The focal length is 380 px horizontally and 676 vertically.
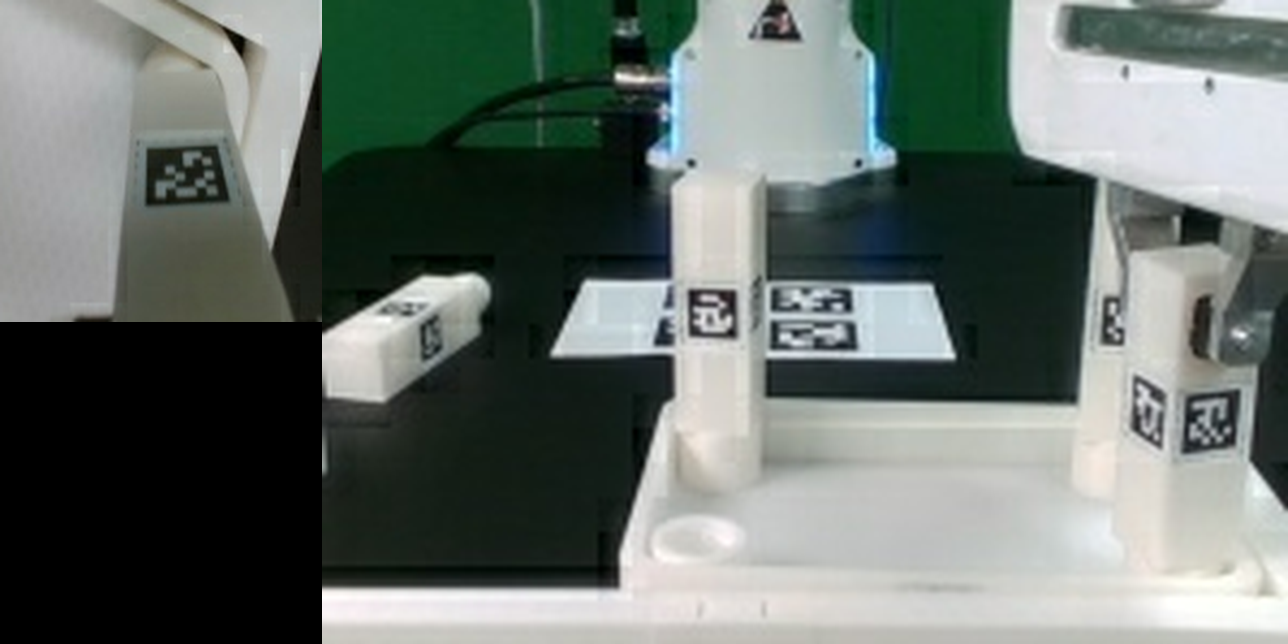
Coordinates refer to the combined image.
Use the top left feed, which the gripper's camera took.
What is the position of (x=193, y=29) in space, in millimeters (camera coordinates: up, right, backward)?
(27, 12, -140)

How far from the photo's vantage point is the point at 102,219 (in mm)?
186

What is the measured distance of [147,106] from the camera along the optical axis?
0.11 meters

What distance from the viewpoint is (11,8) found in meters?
0.16

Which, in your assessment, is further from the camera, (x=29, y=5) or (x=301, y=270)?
(x=301, y=270)

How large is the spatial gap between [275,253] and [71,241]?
0.337 feet

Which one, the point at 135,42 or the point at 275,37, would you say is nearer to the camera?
the point at 275,37

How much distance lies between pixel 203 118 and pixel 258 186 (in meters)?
0.06

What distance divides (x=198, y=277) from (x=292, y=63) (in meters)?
0.09

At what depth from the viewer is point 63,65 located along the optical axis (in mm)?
170

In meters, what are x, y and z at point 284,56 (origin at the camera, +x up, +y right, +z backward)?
(0.022, 0.047, -0.142)

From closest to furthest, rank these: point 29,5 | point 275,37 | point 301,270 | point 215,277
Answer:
point 215,277
point 275,37
point 29,5
point 301,270

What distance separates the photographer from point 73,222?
7.32 inches

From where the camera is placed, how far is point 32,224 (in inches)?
7.31

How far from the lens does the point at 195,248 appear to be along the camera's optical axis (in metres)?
0.07

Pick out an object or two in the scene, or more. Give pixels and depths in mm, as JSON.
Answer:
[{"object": "held leg", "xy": [190, 241], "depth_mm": 72}]

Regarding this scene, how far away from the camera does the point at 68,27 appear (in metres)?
0.17

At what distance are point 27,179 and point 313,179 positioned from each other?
0.14 metres
